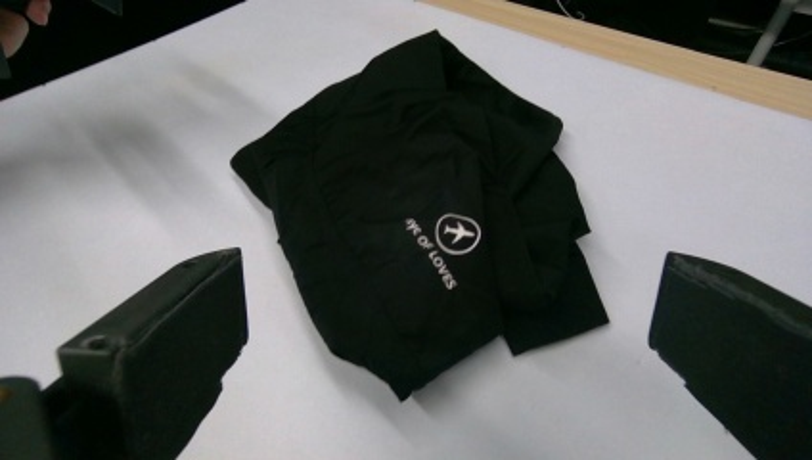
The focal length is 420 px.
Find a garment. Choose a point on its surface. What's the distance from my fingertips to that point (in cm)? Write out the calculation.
Where the fingertips would meet: pixel (438, 254), depth ≈ 11.2 cm
Garment: pixel (422, 202), depth ≈ 22.2 cm
Forward = object depth − fingertip depth = 22.2 − 11.2 = 11.0 cm
Right of the fingertips ≈ 0.0 cm
Down from the fingertips ≈ -2.1 cm
Total distance = √(forward² + right² + down²) = √(11.0² + 0.0² + (-2.1)²) = 11.2 cm
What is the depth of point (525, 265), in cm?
20.3
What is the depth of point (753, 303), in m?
0.067
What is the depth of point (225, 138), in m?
0.355
